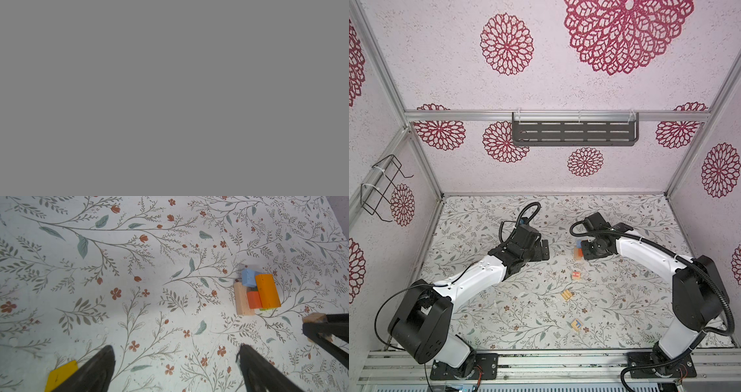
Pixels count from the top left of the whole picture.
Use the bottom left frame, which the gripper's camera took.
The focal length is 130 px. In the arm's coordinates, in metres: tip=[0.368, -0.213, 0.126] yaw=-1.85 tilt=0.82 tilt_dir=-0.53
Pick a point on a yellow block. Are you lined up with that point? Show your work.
Yellow block: at (61, 375)
Spot straight below the gripper: (157, 338)
Gap right in the picture ~ -0.114 m
Gap up in the picture ~ -0.035 m
Picture right, in the arm's axes = (cos(yaw), sin(yaw)) = (cos(-1.85), sin(-1.85)) = (-0.276, -0.961)
Picture up, in the arm's axes = (-sin(yaw), cos(yaw)) = (0.961, -0.276)
Move = gap right * picture right + gap up * picture up = -0.114 * (-0.276, -0.961) + (-0.035) * (0.961, -0.276) = (-0.002, 0.119) m
Goal = tip + move = (0.368, -0.213) + (-0.002, 0.119) = (0.366, -0.094) m
Distance to move = sqrt((-0.002)**2 + 0.119**2) = 0.119 m
Lined up (within 0.02 m)? 0.119 >= 0.02, so no
